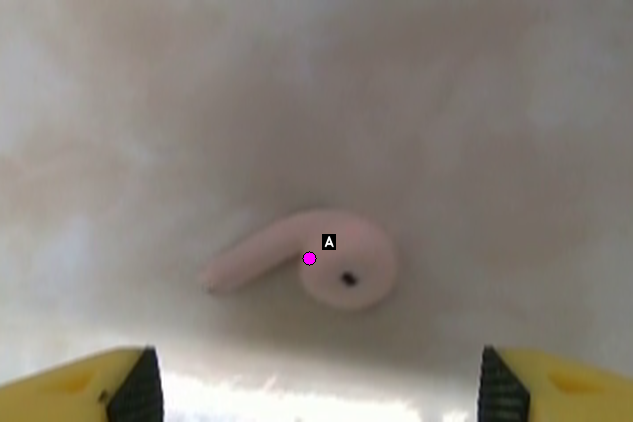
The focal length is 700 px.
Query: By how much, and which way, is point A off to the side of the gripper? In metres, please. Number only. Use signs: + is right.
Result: -0.002
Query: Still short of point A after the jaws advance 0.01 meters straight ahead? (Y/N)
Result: Y
